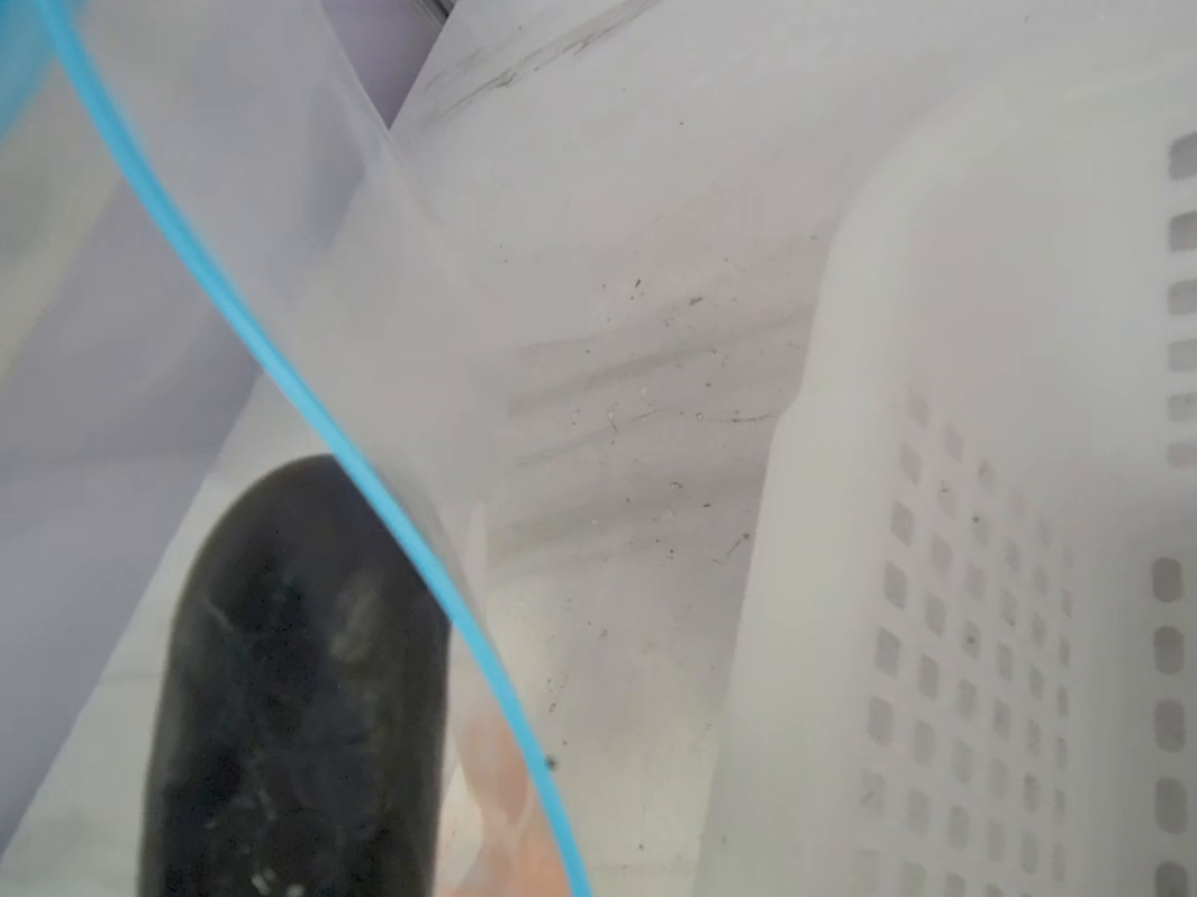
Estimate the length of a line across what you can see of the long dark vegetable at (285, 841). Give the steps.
Physical size ≈ 4.1 cm
Endpoints: (142, 830), (437, 853)
Size in pixels = √((437 − 142)² + (853 − 830)²) = 296 px
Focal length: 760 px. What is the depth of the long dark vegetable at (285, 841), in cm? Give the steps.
Distance = focal length × physical size ÷ size in pixels = 760 × 4.1 ÷ 296 = 10.5 cm
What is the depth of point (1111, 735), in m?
0.175
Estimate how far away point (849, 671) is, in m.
0.115
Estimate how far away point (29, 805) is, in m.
0.464
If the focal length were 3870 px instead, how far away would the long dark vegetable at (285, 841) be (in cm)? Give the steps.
Distance = focal length × physical size ÷ size in pixels = 3870 × 4.1 ÷ 296 = 53.6 cm
